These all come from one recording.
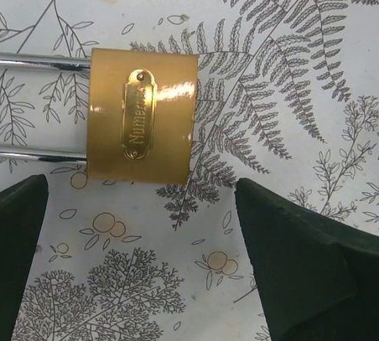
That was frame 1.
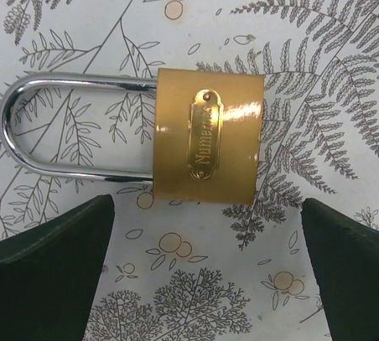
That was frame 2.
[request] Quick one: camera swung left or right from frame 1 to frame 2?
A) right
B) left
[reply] B
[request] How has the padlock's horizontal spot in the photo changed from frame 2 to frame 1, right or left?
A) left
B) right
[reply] A
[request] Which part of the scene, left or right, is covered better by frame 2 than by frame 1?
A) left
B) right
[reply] A
